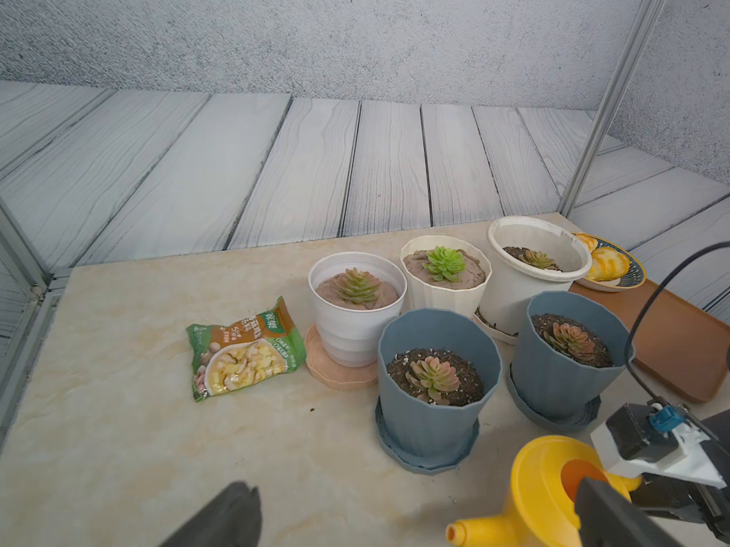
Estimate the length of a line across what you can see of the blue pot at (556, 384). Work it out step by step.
Real span ≈ 16.4 cm
Edge pixels: (555, 418), (584, 297)
Span in the image = √((584 − 555)² + (418 − 297)²) = 124 px
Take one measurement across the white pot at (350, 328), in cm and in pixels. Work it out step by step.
Real span ≈ 15.2 cm
Edge pixels: (351, 252), (372, 362)
Span in the image = √((372 − 351)² + (362 − 252)²) = 112 px
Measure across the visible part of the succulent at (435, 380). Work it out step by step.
Real span ≈ 5.2 cm
Edge pixels: (412, 372), (456, 388)
Span in the image = √((456 − 412)² + (388 − 372)²) = 47 px
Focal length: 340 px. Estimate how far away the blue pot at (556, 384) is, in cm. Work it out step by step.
Depth = focal length × real span ÷ span in the image = 340 × 16.4 ÷ 124 = 45.0 cm
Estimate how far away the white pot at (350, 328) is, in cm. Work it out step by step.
Depth = focal length × real span ÷ span in the image = 340 × 15.2 ÷ 112 = 46.1 cm
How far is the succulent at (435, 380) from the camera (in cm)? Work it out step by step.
Depth = focal length × real span ÷ span in the image = 340 × 5.2 ÷ 47 = 37.6 cm
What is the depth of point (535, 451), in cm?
30.6
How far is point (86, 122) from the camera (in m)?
0.484
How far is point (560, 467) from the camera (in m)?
0.298
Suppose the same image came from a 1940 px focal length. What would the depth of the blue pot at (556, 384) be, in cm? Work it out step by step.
Depth = focal length × real span ÷ span in the image = 1940 × 16.4 ÷ 124 = 256.6 cm
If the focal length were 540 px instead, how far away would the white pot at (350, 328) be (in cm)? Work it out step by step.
Depth = focal length × real span ÷ span in the image = 540 × 15.2 ÷ 112 = 73.3 cm
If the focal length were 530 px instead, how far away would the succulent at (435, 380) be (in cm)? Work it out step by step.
Depth = focal length × real span ÷ span in the image = 530 × 5.2 ÷ 47 = 58.6 cm
